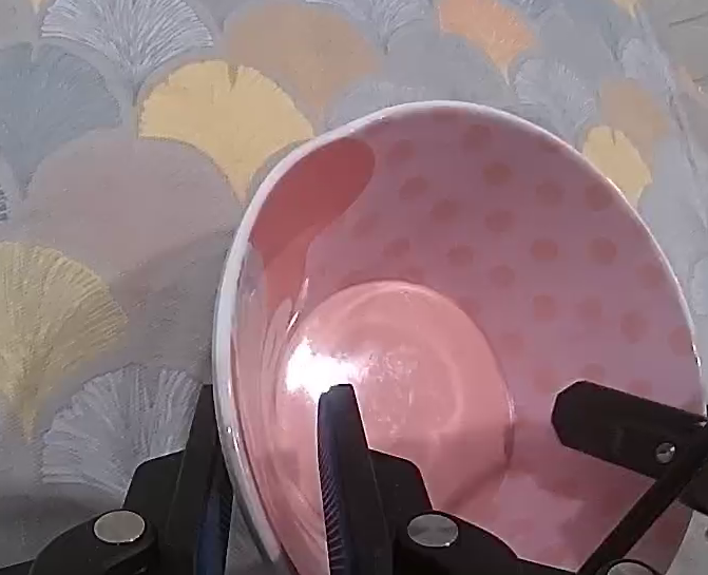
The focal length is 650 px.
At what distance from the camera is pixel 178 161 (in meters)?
0.186

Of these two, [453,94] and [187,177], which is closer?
[187,177]

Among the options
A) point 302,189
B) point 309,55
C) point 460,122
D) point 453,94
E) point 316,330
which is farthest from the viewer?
point 453,94

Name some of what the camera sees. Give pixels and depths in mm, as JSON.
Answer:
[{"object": "pink bowl", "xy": [451, 337], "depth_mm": 201}]

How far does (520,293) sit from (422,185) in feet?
0.171

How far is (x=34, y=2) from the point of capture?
0.177 metres

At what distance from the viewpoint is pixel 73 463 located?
14.9cm

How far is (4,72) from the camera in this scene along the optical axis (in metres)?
0.166

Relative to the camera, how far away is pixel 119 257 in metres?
0.170

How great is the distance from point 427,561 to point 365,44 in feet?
0.669

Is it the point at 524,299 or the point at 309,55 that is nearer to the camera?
the point at 524,299

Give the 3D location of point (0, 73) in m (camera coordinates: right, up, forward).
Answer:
(-0.105, 0.064, 0.166)

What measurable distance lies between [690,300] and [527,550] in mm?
178

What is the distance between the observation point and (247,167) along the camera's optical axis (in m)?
0.197

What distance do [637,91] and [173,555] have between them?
33.6 centimetres

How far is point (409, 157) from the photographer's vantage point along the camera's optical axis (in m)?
0.159

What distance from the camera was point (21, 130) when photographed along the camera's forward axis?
16.5 cm

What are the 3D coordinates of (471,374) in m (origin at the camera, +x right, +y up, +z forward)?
(0.037, -0.027, 0.202)
